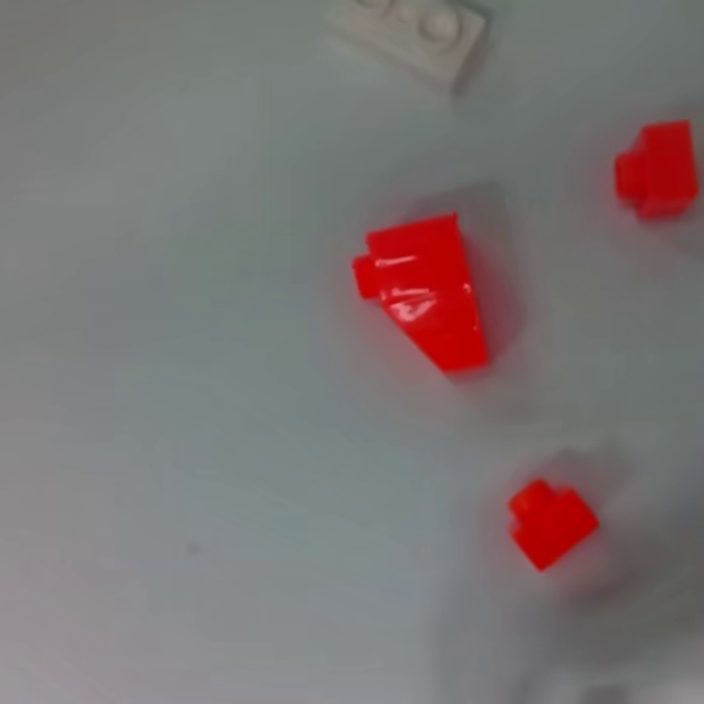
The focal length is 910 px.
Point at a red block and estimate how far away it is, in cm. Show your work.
Pixel: (413, 269)
Edges: (401, 225), (432, 360)
Size in the image = √((432 - 401)² + (360 - 225)²) = 139 px
Actual size ≈ 2.8 cm
Depth = focal length × actual size / size in the image = 910 × 2.8 / 139 = 18.3 cm
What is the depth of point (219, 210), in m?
0.202
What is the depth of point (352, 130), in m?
0.202
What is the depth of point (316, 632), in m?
0.193
